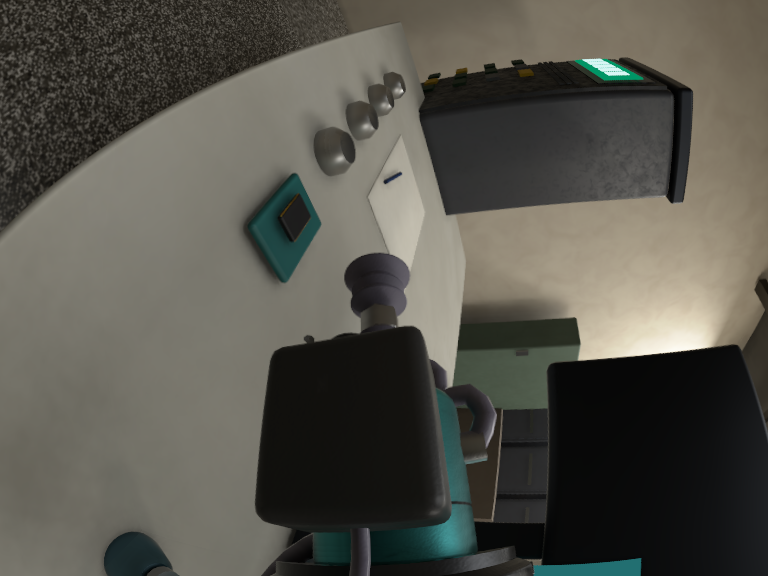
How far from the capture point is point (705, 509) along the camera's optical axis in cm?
48.7

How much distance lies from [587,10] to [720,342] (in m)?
5.253

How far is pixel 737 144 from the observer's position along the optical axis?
7.006 feet

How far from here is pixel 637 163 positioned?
1.167 meters

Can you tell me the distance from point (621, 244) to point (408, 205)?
3.509m

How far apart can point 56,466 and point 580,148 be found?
1630 mm

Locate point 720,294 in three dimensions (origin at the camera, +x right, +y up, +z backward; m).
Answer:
(4.596, -0.089, -3.362)

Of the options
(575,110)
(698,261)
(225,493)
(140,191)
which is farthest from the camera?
(698,261)

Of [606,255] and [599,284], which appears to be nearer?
[606,255]

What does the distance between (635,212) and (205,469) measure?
4101mm

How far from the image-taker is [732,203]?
2.555 m

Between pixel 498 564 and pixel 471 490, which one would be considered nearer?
pixel 498 564

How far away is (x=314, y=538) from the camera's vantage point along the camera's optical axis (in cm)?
6.8

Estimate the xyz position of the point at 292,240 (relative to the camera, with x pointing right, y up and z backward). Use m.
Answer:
(-0.121, 0.063, -0.459)

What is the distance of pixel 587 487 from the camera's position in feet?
2.215

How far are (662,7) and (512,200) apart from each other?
262.3 centimetres

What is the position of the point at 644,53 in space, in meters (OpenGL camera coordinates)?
(2.223, 2.001, -2.014)

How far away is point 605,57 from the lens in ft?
7.152

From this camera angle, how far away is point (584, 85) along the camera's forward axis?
108.4 cm

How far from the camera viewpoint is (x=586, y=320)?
431.9 centimetres

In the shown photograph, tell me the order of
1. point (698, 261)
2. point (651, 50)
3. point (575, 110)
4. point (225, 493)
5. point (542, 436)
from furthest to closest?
1. point (542, 436)
2. point (698, 261)
3. point (651, 50)
4. point (575, 110)
5. point (225, 493)

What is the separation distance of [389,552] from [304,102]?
635 millimetres

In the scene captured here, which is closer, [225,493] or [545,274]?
[225,493]
